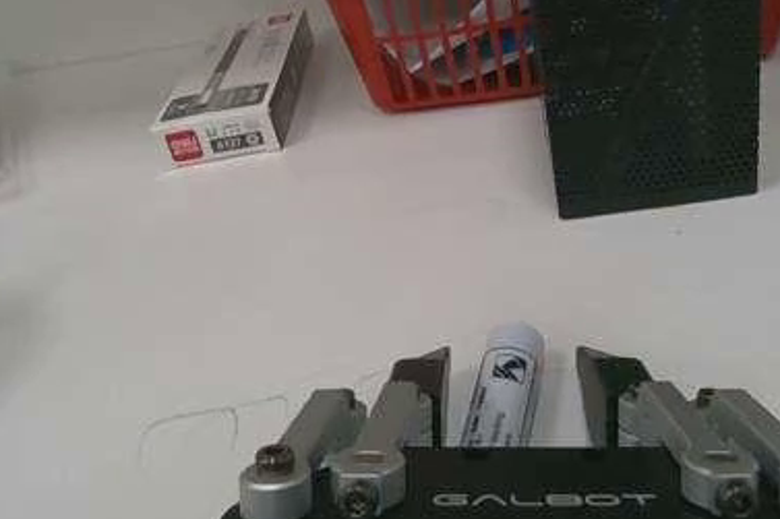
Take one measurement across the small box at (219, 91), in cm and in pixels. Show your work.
True span: about 7.0 cm
Edge pixels: (164, 102), (300, 77)
Span in pixels = sqrt((300 - 164)^2 + (102 - 77)^2) = 138 px
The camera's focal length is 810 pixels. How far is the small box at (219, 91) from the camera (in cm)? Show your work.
Distance from the camera = focal length * true span / span in pixels = 810 * 7.0 / 138 = 41.1 cm
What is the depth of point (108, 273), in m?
0.31
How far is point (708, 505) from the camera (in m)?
0.12
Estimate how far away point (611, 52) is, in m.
0.26
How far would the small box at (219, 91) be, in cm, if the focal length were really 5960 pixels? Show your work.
Distance from the camera = focal length * true span / span in pixels = 5960 * 7.0 / 138 = 302.3 cm
